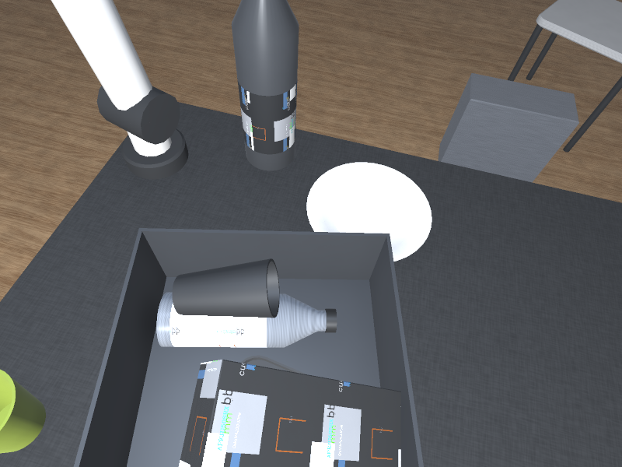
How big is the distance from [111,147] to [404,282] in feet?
5.088

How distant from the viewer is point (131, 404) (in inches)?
17.53

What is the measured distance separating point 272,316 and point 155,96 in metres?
0.360

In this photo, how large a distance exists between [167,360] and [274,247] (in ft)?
0.647

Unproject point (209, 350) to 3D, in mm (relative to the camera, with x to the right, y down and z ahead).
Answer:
(-131, 151, 509)

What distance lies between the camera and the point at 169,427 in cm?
45.8

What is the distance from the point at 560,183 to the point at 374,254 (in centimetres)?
159.5

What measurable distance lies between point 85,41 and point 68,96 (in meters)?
1.693

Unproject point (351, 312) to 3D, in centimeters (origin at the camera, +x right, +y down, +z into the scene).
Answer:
(5.7, 11.0, 54.9)

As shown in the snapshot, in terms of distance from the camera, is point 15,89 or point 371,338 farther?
point 15,89

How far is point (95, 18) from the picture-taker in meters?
0.446

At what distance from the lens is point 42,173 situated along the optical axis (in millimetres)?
1593

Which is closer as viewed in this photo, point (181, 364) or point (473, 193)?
point (181, 364)

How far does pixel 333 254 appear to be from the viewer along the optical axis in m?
0.515

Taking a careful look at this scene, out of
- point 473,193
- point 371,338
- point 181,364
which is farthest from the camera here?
point 473,193

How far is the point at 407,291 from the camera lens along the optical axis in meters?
0.575

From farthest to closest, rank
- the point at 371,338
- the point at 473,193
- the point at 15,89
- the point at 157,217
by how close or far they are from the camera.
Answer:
1. the point at 15,89
2. the point at 473,193
3. the point at 157,217
4. the point at 371,338

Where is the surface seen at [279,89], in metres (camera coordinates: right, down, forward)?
(-0.044, -0.202, 0.555)

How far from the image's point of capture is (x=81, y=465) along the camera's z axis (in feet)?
1.107

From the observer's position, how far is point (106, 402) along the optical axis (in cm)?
38.2

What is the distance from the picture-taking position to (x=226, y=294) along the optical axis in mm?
419

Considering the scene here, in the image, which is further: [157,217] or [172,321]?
[157,217]

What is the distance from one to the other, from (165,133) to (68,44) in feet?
6.498
